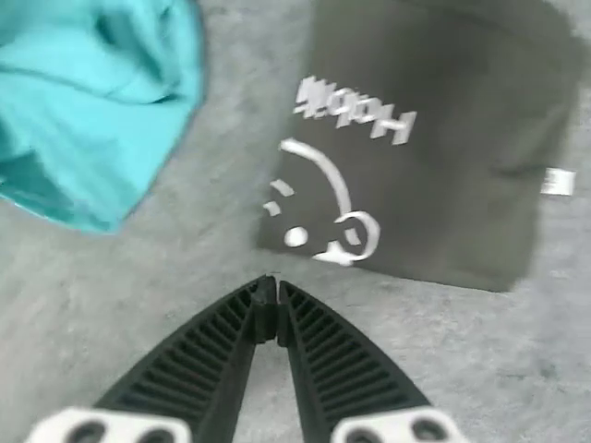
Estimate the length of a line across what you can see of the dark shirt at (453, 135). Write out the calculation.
Actual span ≈ 15.7 cm
Endpoints: (292, 110), (561, 152)
Span in the image = √((561 − 292)² + (152 − 110)²) = 272 px
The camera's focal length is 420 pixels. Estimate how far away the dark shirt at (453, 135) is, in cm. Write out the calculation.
Depth = focal length × actual span ÷ span in the image = 420 × 15.7 ÷ 272 = 24.2 cm
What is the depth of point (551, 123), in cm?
23.7
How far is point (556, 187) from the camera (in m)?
0.241
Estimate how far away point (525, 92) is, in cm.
23.0
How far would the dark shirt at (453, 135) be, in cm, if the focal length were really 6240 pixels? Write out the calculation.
Depth = focal length × actual span ÷ span in the image = 6240 × 15.7 ÷ 272 = 360.2 cm
